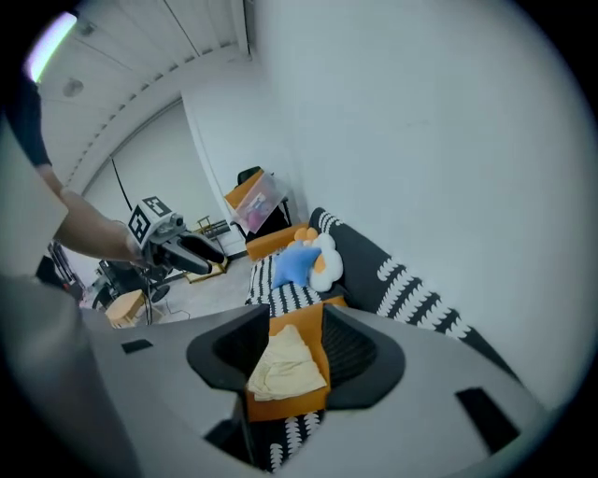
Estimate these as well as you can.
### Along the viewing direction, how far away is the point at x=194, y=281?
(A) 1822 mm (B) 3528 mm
A

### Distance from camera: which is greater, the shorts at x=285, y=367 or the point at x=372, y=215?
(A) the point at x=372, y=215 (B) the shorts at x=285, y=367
A

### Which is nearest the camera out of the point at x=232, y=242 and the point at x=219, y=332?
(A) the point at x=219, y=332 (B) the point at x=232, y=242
A

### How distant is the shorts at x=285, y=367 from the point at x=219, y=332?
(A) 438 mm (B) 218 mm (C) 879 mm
A

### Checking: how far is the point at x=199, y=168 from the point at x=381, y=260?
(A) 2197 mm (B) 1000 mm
A

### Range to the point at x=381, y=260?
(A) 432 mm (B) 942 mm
A

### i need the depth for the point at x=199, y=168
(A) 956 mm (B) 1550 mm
B

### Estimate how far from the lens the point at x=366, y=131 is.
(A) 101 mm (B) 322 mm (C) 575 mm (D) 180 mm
B

